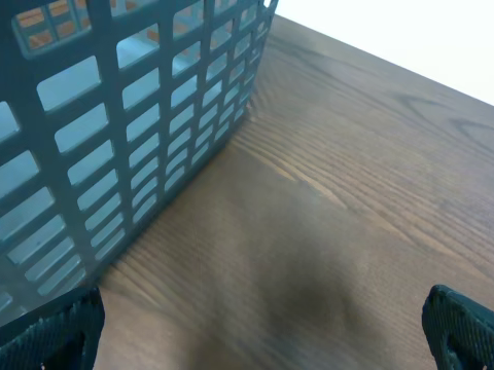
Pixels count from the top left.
> Figure out the distance from the fingertips to the basket seen at (x=90, y=91).
Approximately 10.4 cm.
